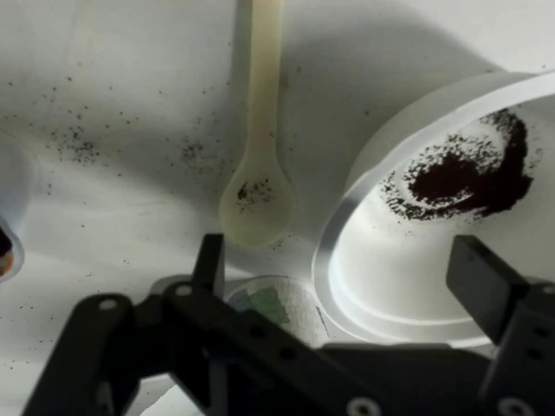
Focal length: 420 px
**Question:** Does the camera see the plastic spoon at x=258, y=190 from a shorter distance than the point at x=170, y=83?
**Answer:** No.

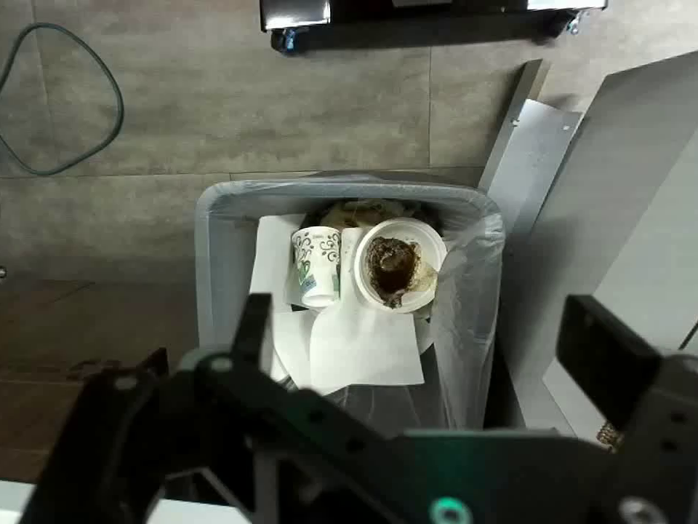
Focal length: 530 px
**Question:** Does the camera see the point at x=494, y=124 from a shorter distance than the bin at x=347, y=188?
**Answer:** No.

